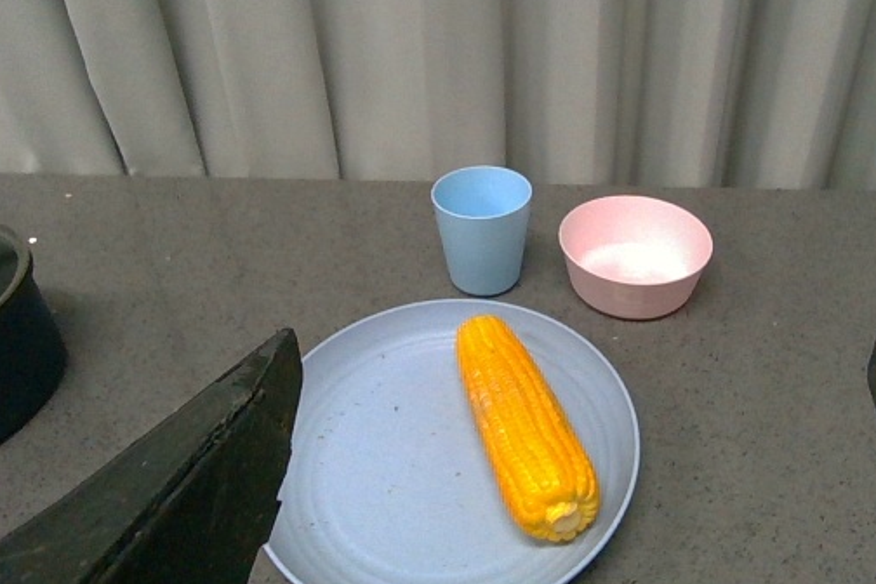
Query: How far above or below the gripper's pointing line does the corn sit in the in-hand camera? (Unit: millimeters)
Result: down 234
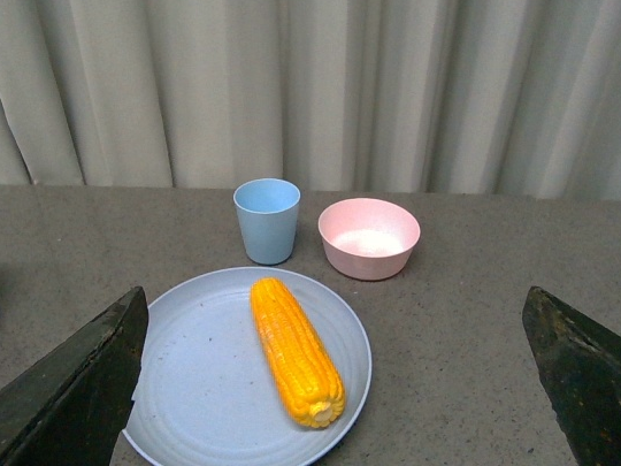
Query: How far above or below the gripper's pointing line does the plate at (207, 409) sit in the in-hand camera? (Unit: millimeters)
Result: down 277
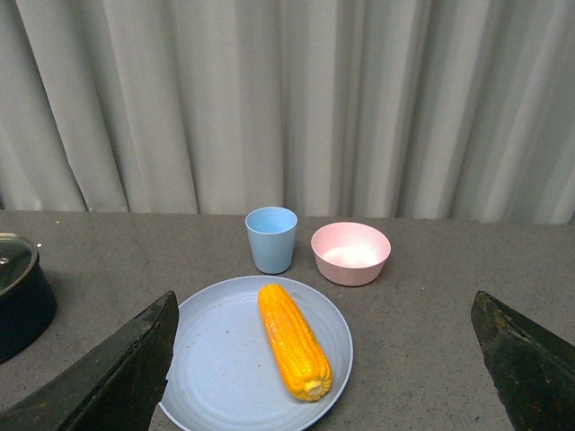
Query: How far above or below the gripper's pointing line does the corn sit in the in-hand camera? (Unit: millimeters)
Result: down 234
